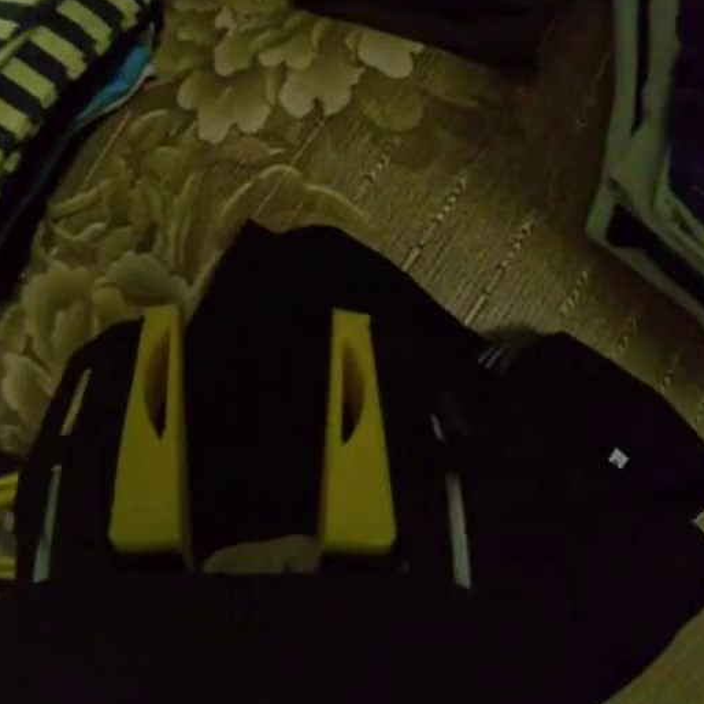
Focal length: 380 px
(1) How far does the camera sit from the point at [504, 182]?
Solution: 228 millimeters
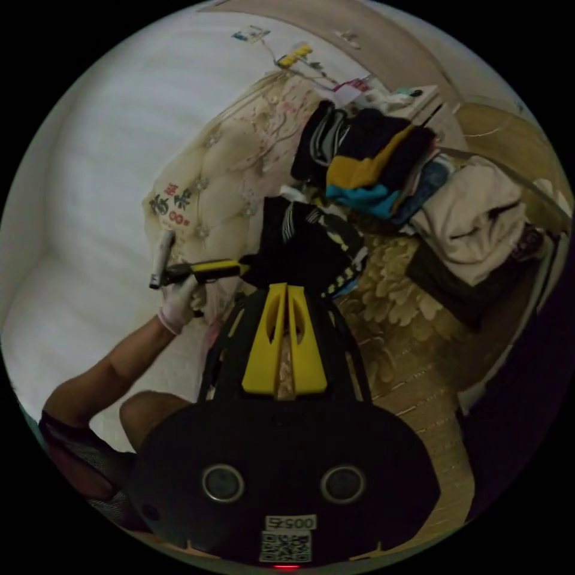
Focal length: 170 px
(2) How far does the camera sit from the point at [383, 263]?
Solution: 344 millimeters
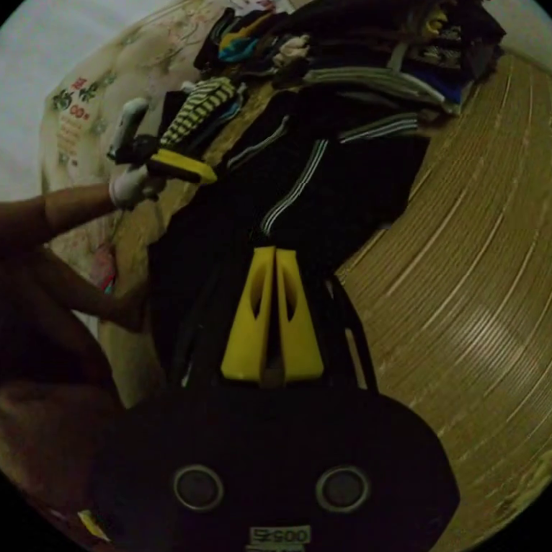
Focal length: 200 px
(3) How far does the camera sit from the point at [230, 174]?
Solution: 405 millimeters
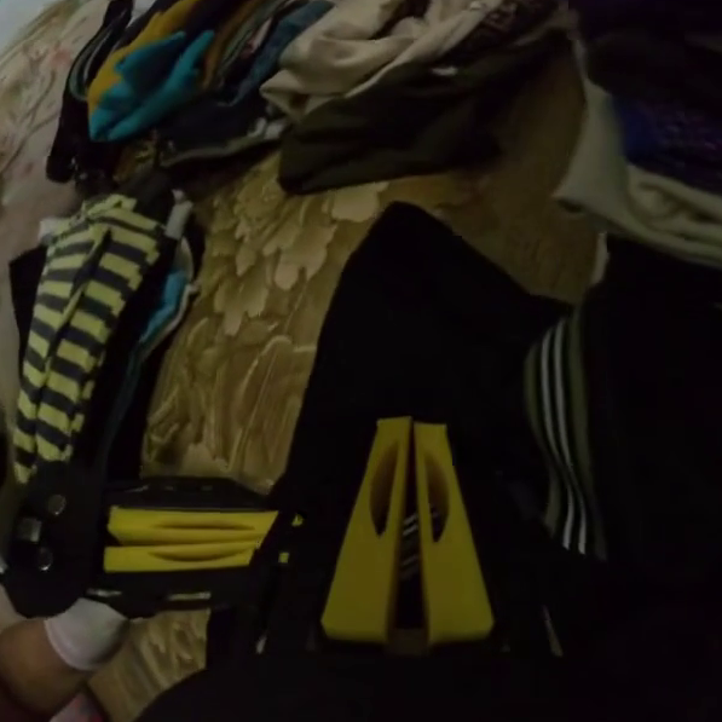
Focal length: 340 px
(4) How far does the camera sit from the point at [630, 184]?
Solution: 86 millimeters
